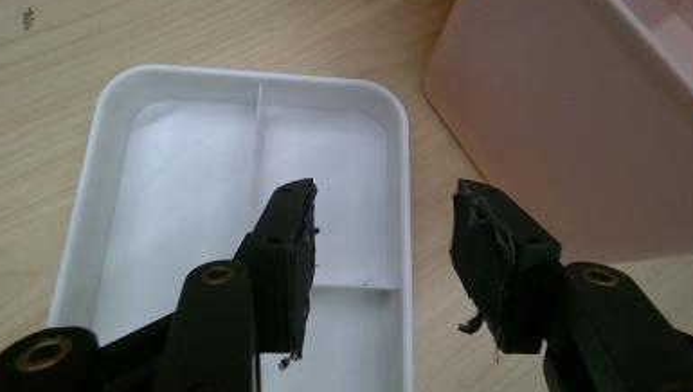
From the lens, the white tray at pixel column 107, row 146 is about 202 millimetres away.
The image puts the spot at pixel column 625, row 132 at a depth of 130 millimetres.
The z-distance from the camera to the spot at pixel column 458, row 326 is 209 millimetres.
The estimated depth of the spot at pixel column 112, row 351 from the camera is 63 millimetres.
